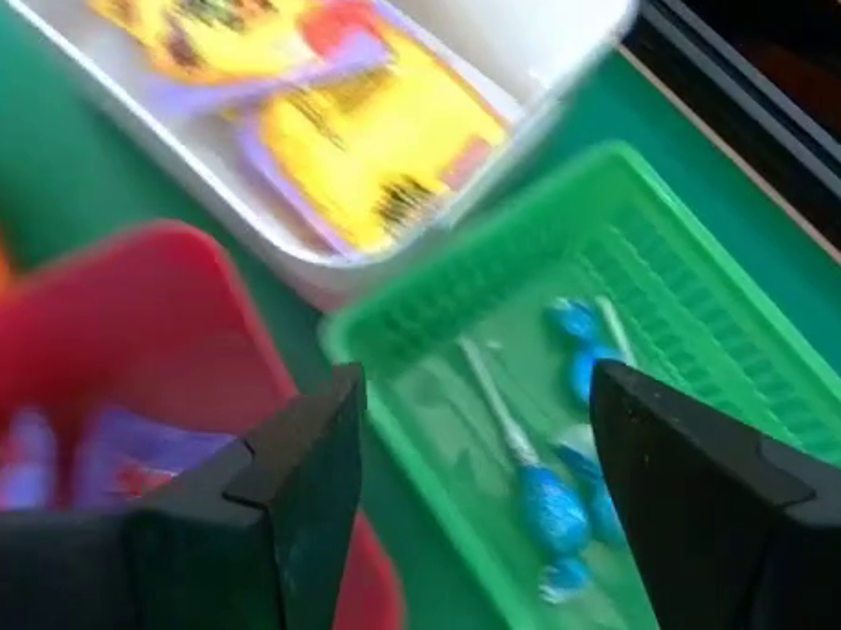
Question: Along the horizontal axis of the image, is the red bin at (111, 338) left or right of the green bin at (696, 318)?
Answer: Left

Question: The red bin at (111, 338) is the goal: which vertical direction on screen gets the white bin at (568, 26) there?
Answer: Down

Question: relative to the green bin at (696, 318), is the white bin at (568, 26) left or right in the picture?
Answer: Left

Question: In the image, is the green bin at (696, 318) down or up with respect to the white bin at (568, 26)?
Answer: Down

